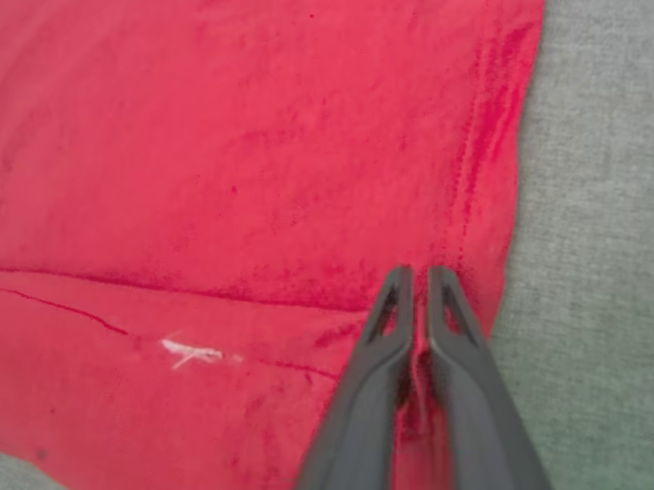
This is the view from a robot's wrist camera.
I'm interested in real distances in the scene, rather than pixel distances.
I want to know how far the spot at (250, 78) is from the spot at (520, 236).
4.2 in.
Need depth of the spot at (496, 304) from the camera.
4.3 in.
the depth at the spot at (285, 42)?
6.2 in.
